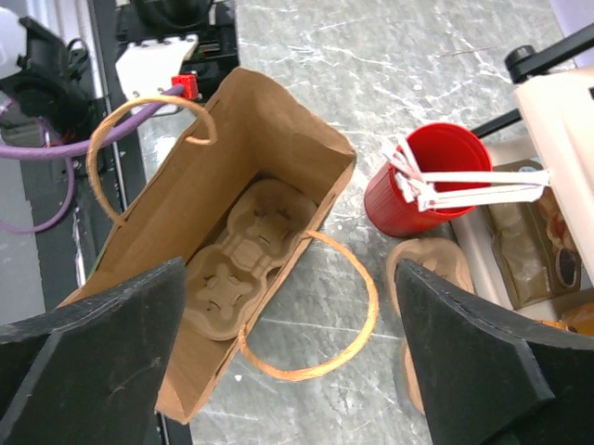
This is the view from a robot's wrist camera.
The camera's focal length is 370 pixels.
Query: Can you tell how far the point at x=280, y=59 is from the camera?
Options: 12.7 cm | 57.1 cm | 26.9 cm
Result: 57.1 cm
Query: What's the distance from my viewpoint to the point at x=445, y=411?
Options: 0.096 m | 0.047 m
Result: 0.096 m
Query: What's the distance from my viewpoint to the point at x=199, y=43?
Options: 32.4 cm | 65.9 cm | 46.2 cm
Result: 32.4 cm
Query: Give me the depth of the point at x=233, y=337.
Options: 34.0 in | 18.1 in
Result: 18.1 in
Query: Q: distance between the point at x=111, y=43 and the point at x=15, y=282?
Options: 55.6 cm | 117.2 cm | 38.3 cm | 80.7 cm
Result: 38.3 cm
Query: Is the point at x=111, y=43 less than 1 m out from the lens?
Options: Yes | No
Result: Yes
